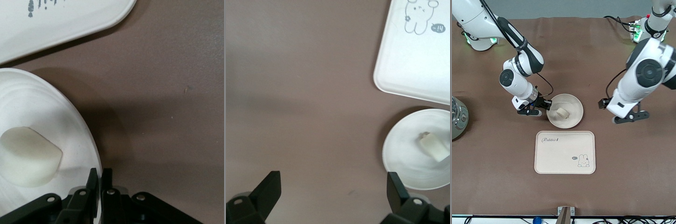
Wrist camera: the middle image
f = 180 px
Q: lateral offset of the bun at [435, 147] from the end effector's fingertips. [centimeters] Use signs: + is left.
-20.7

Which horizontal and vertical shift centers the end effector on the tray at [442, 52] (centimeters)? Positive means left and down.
-20.4, -16.9

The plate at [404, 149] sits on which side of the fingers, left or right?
right

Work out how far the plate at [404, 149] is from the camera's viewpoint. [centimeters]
42.7

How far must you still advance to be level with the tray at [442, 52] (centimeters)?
21.1

